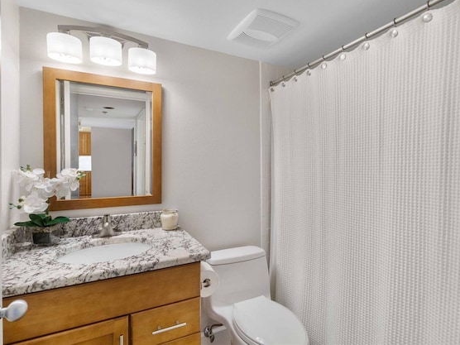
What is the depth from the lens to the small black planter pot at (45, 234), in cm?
116.4
